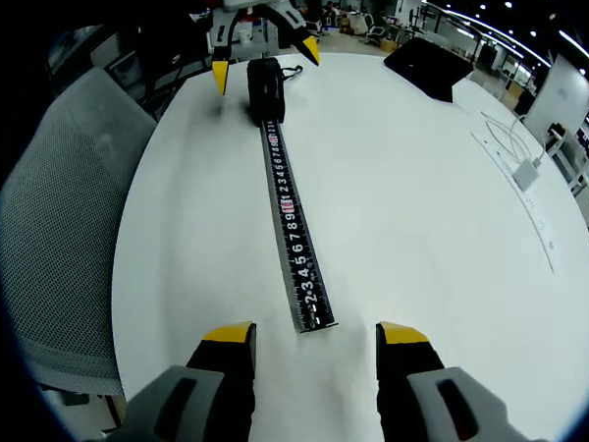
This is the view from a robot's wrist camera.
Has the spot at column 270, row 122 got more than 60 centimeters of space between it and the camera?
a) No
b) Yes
a) No

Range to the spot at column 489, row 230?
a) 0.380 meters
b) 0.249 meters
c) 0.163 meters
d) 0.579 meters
c) 0.163 meters

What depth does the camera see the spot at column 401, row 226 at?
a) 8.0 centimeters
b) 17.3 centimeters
b) 17.3 centimeters

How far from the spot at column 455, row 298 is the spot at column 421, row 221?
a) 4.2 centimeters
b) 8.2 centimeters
b) 8.2 centimeters

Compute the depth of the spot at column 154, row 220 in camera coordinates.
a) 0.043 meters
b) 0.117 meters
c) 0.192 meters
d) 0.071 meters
c) 0.192 meters

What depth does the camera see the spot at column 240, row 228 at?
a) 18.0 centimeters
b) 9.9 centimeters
a) 18.0 centimeters

